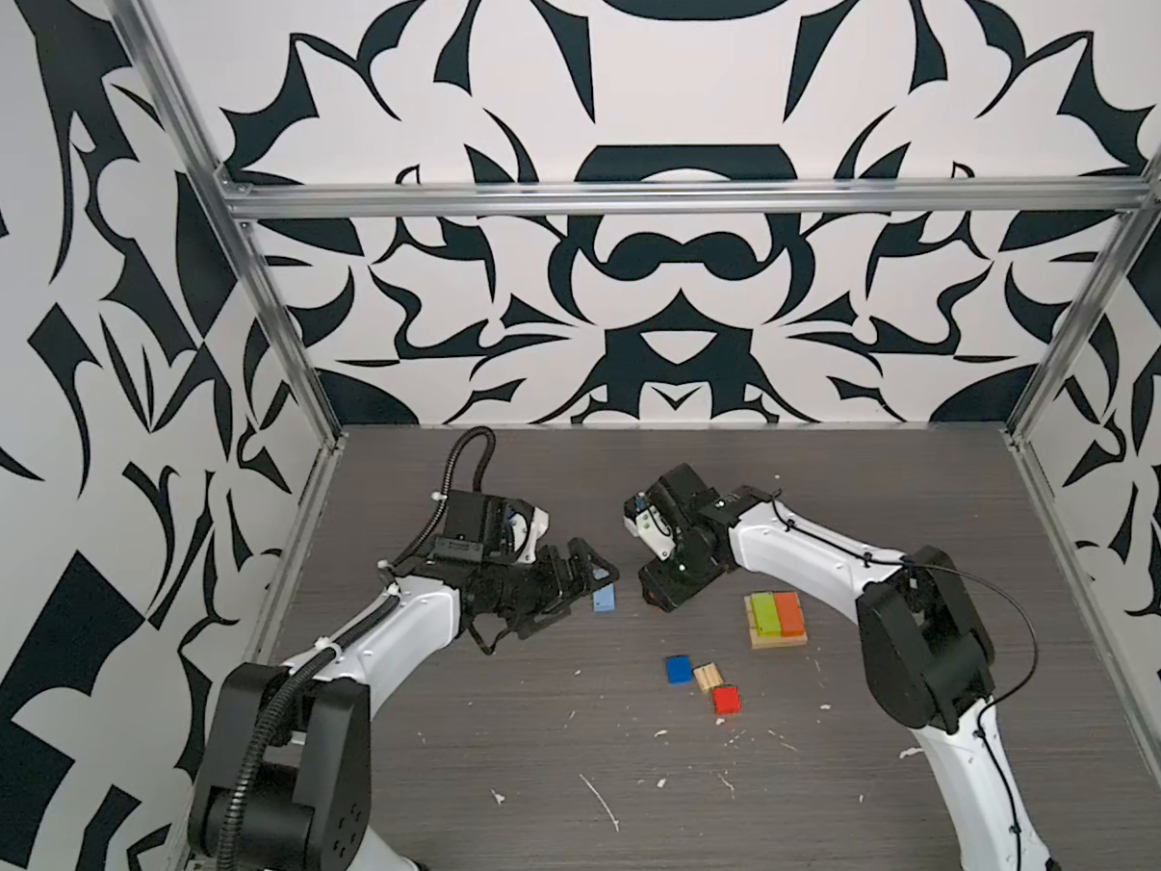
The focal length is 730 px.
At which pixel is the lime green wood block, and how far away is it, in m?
(763, 603), 0.992 m
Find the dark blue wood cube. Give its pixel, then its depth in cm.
(680, 670), 94.3 cm
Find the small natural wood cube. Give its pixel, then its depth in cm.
(709, 676), 93.5 cm
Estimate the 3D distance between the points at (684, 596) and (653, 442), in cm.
40.6
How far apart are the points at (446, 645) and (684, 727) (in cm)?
37.3
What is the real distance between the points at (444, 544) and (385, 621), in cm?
17.2
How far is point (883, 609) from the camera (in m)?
0.57
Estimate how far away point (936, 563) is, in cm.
60.3
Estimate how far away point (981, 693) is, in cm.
61.5
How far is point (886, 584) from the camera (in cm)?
60.5
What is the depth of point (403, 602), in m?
0.60
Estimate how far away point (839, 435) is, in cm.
124.8
